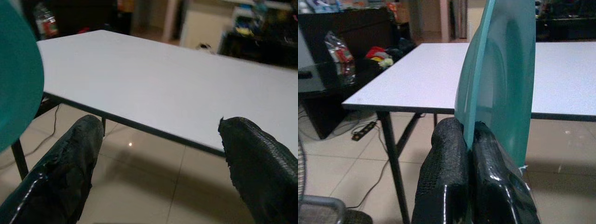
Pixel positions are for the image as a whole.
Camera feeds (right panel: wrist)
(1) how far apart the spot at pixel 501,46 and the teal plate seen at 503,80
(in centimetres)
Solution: Around 3 centimeters.
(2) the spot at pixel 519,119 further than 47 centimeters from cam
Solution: No
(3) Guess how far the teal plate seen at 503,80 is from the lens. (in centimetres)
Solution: 19 centimeters.
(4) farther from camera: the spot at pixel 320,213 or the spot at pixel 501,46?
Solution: The spot at pixel 320,213, by depth.
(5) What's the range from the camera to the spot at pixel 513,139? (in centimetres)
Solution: Maybe 21 centimeters.
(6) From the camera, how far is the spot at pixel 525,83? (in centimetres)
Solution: Roughly 20 centimeters.
